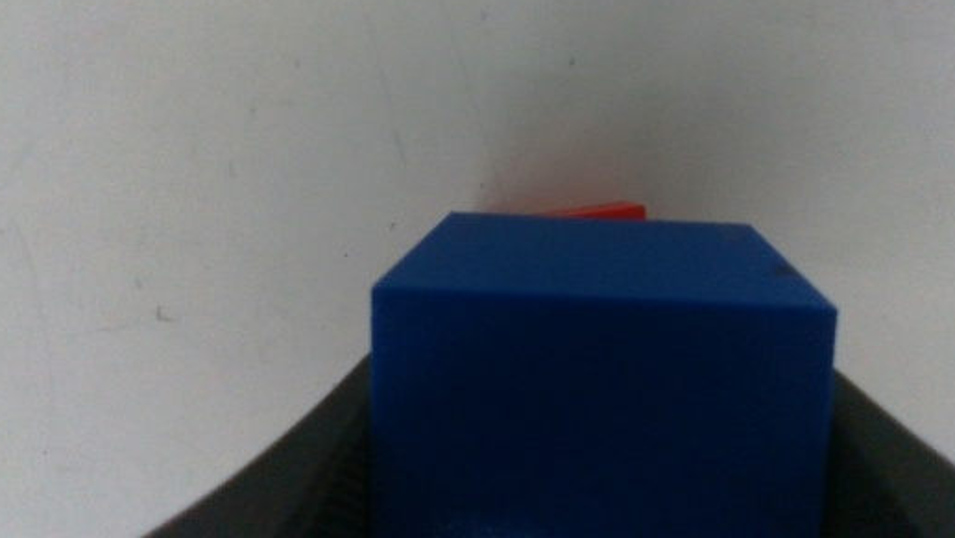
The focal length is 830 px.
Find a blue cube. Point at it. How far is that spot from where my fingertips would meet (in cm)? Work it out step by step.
Where the fingertips would meet: at (578, 435), depth ~ 11.9 cm
Blue cube: at (603, 368), depth ~ 11.0 cm
Forward = object depth - fingertip depth = 11.0 - 11.9 = -0.9 cm
Right of the fingertips ~ 0.3 cm
Down from the fingertips ~ -1.1 cm
Distance = sqrt(forward**2 + right**2 + down**2) = sqrt((-0.9)**2 + 0.3**2 + (-1.1)**2) = 1.5 cm
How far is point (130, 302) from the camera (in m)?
0.241
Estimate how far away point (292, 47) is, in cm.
24.4
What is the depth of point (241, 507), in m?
0.079
